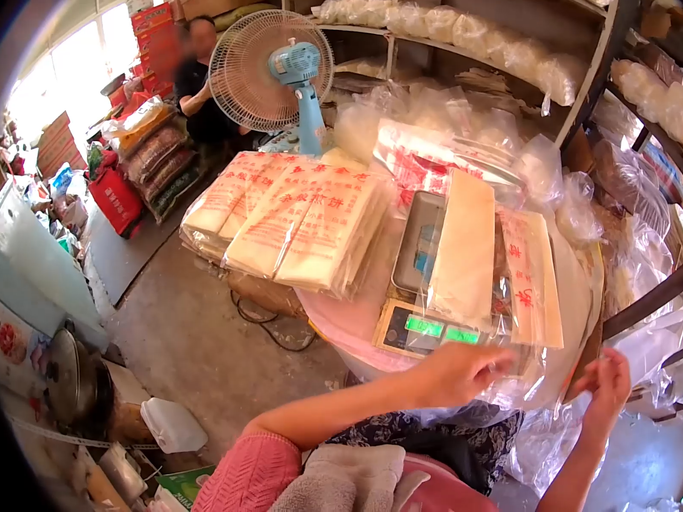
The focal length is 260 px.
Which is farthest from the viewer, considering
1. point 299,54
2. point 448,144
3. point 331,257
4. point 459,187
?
point 448,144

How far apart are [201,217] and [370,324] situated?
1.391ft

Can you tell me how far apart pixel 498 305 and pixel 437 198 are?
0.259 m

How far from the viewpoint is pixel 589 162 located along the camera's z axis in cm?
65.5

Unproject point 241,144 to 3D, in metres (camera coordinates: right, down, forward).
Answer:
(-0.668, -0.720, 1.524)

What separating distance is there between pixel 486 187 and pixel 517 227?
4.32 inches

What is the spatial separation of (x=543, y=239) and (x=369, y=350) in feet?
1.394

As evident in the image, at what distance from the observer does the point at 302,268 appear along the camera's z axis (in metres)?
0.421

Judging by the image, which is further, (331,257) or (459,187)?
(459,187)

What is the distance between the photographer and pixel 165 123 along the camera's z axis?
1159 millimetres

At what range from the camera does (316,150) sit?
2.491 feet

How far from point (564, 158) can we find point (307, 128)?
1219 millimetres

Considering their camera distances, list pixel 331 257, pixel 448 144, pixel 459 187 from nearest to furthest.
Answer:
pixel 331 257, pixel 459 187, pixel 448 144

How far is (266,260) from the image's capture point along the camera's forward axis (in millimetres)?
441

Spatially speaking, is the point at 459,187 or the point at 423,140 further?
the point at 423,140

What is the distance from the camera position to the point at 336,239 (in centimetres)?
43.5

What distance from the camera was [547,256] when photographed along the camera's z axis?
1.325 ft

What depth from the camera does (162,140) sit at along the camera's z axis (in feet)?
3.826

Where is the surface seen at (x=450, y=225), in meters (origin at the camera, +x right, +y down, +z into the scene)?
(0.191, -0.055, 0.435)

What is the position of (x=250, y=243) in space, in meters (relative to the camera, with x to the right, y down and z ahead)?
(-0.167, -0.023, 0.460)

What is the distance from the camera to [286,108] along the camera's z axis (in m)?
0.732

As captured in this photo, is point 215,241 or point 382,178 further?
point 215,241

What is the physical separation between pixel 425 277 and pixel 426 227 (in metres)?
0.116
